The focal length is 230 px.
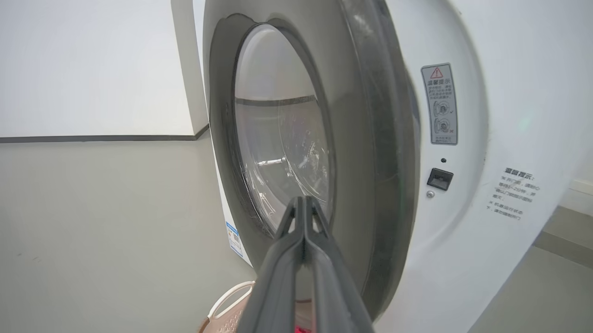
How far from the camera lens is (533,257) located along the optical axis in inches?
28.81

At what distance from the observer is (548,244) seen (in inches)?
30.57
